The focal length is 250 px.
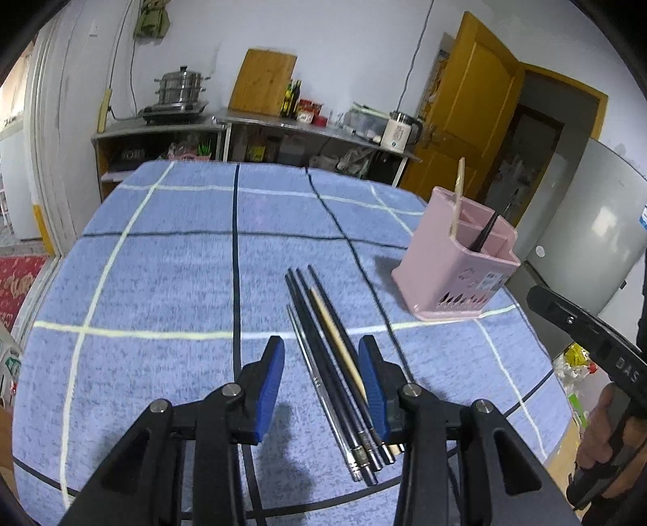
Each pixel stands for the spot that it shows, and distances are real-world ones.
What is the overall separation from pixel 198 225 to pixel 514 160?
4142mm

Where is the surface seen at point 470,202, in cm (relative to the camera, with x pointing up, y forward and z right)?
(10.8, 29.6, 21.6)

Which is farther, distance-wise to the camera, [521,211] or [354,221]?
[521,211]

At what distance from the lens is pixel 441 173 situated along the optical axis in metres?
1.523

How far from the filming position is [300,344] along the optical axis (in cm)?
22.7

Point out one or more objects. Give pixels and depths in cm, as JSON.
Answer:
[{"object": "blue checked cloth", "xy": [162, 283], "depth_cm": 22.7}, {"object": "pink holder", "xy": [457, 274], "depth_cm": 25.0}]

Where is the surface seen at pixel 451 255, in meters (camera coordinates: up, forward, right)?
(0.025, 0.241, 0.142)

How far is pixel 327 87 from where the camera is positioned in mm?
1258

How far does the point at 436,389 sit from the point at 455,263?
13.5 cm

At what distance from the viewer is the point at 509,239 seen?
0.287 meters

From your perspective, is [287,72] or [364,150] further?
[364,150]

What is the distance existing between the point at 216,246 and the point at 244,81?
1.425 m

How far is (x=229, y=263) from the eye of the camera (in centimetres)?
27.7

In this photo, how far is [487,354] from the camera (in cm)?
27.3

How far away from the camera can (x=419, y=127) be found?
1.171m

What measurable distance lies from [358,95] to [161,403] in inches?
71.80

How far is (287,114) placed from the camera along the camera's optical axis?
1.296 m

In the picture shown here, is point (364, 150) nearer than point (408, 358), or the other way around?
point (408, 358)
